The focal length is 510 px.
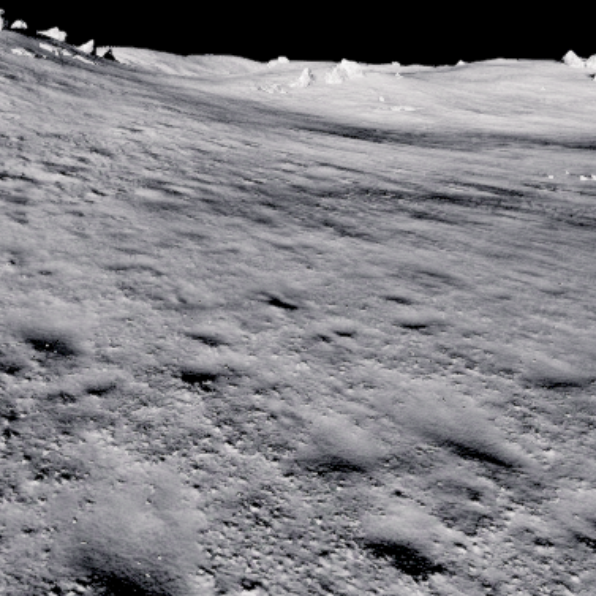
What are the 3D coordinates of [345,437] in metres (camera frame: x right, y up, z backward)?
(0.51, -1.63, -6.40)

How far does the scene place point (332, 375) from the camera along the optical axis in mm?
7569

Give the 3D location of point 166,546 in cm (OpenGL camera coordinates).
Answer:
(-121, -221, -466)

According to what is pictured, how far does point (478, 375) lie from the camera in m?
8.14

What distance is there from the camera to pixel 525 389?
7965mm

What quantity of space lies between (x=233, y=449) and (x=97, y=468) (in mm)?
1499

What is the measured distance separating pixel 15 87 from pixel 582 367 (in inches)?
1407

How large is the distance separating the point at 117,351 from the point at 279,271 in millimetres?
4452

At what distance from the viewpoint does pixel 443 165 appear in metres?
26.8

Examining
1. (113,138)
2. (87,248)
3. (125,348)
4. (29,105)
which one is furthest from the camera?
(29,105)

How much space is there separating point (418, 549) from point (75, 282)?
717 centimetres

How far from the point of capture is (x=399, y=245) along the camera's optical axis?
1340 cm

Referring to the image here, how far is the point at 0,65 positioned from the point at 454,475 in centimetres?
4344

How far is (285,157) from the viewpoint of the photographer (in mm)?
23475

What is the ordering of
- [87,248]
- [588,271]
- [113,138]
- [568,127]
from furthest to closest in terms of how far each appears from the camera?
[568,127] > [113,138] > [588,271] > [87,248]

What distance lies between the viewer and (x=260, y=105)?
5350cm

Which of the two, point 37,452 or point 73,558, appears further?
point 37,452

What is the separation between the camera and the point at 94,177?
16.2m

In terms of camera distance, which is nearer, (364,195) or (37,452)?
(37,452)

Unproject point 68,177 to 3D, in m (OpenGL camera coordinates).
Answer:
(-7.75, 4.06, -15.81)

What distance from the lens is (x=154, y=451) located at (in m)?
5.65

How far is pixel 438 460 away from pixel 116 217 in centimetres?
1008
